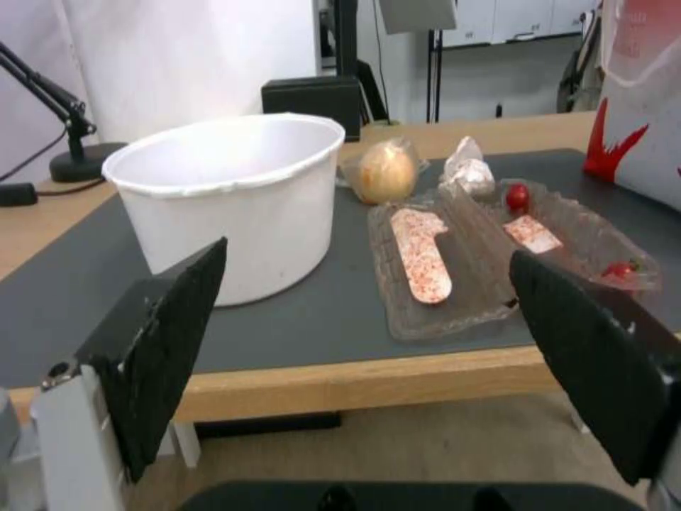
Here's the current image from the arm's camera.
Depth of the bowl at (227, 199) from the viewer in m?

roughly 0.250 meters

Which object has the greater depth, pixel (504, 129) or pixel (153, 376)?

pixel (504, 129)

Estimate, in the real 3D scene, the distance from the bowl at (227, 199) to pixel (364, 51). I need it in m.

roughly 2.880 meters

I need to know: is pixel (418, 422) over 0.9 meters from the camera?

yes

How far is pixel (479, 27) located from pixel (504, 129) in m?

roughly 2.443 meters

